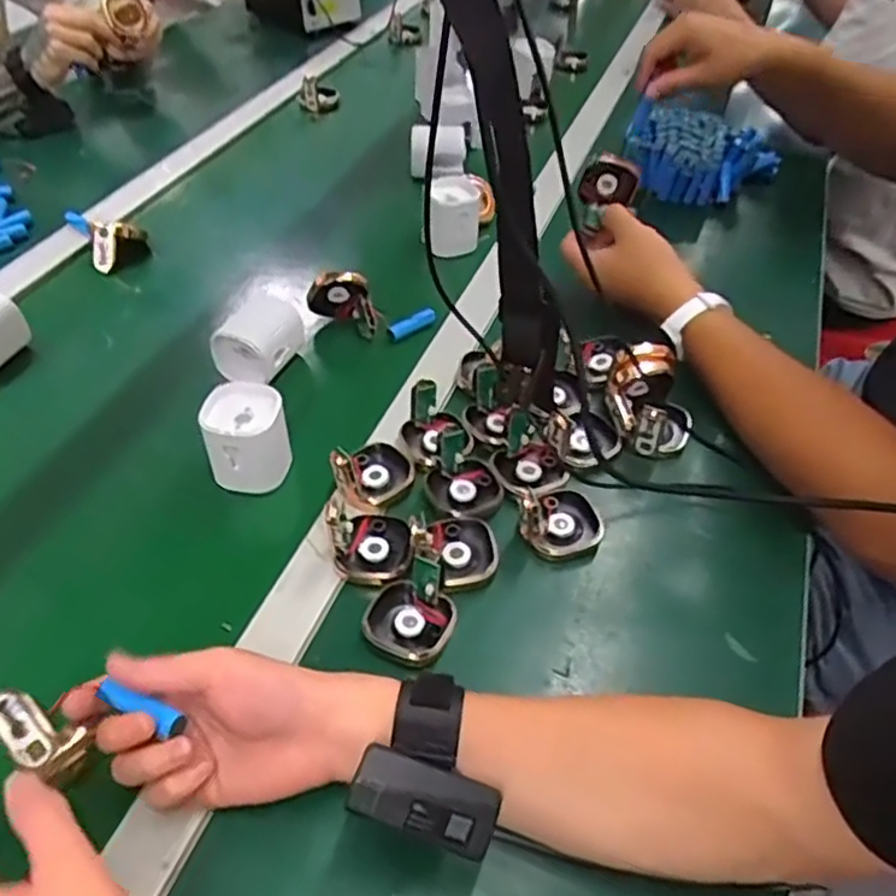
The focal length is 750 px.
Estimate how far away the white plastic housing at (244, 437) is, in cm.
56.1
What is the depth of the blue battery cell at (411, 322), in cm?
69.2
